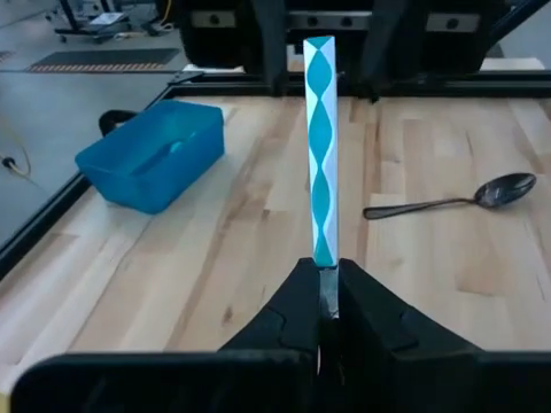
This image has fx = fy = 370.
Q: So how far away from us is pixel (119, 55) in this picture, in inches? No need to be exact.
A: 143 in
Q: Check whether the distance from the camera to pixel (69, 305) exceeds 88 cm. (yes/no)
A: no
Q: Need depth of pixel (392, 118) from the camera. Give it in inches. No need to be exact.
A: 24 in
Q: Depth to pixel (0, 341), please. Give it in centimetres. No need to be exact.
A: 37 cm
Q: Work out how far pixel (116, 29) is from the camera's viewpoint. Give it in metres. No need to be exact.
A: 4.11 m
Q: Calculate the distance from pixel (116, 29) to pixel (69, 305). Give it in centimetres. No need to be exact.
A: 449 cm
